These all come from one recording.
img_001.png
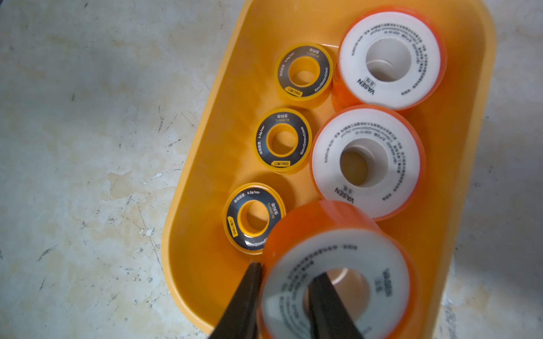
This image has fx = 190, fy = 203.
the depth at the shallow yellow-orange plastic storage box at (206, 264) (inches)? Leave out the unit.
5.6
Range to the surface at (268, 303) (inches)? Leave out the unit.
2.9
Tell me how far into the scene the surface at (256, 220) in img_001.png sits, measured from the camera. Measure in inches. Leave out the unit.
6.9
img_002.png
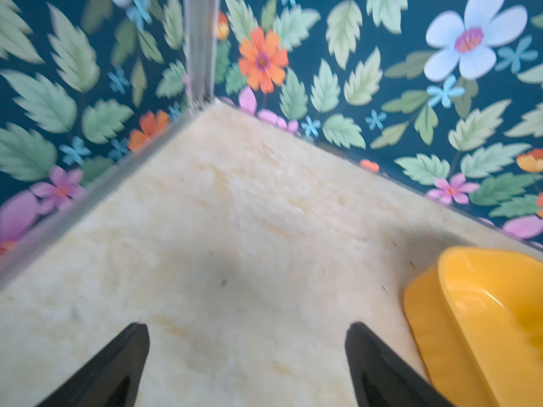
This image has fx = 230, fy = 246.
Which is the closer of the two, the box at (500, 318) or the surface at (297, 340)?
surface at (297, 340)
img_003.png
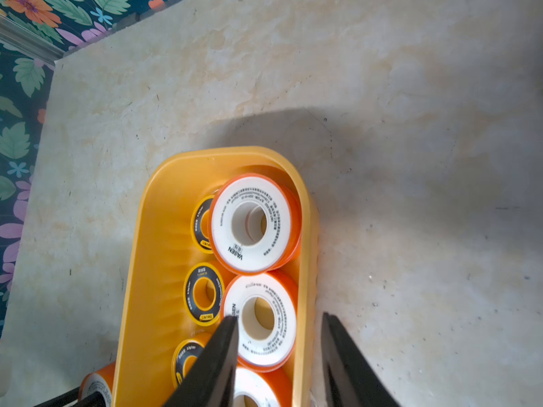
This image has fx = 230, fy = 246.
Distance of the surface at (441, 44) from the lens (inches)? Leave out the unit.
7.0
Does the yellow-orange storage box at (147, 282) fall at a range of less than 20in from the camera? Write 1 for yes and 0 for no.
1
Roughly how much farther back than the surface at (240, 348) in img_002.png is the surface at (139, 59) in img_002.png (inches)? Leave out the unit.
3.9
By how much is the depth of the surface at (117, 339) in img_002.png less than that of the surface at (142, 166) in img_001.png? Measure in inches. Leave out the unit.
5.7
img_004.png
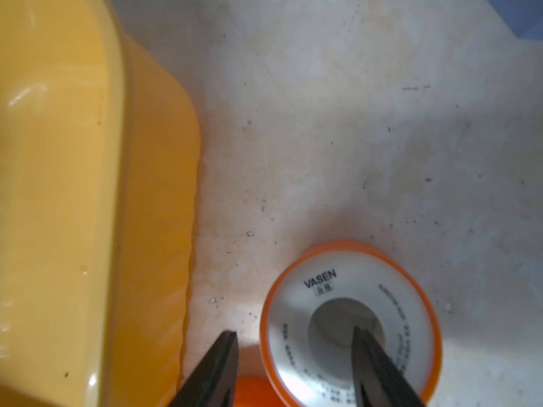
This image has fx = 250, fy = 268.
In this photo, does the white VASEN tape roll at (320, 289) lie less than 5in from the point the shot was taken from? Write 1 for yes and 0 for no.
1
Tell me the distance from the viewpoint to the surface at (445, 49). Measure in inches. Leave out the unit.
4.4
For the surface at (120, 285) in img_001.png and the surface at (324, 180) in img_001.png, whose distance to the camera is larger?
surface at (120, 285) in img_001.png
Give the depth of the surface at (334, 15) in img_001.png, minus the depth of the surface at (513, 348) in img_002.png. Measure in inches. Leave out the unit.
-4.6
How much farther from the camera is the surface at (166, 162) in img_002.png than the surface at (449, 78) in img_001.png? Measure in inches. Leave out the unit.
7.1
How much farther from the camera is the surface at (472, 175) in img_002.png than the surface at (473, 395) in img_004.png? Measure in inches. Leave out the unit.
10.7
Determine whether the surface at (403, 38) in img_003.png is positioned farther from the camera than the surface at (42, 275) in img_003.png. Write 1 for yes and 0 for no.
0
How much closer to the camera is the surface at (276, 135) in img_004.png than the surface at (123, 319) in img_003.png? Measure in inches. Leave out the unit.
2.6
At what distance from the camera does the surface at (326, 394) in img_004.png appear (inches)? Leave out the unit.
3.7
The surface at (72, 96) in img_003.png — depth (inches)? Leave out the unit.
17.2
